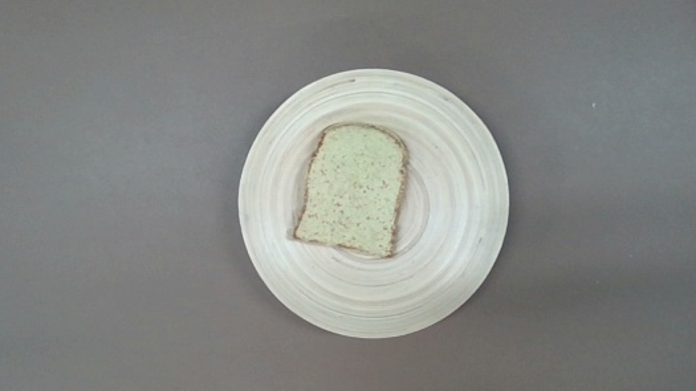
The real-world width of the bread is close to 114 mm.
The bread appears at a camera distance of 586 mm.
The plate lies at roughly 603 mm from the camera.
